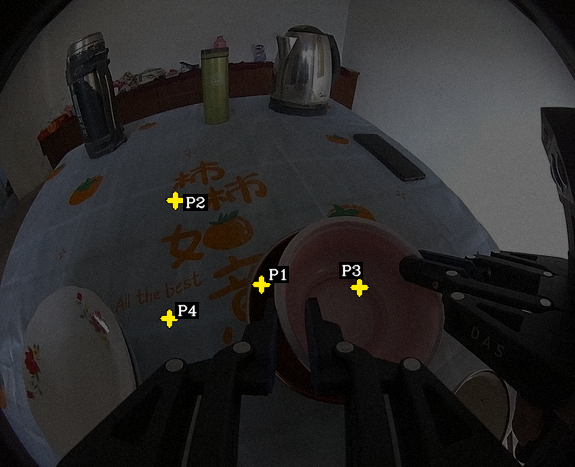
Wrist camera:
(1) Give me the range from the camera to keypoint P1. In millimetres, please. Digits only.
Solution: 139
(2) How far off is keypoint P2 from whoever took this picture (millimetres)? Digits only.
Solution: 261
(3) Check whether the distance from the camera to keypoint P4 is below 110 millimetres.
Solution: No.
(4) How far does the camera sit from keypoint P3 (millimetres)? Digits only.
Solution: 173
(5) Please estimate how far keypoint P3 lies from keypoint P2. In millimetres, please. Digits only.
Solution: 247
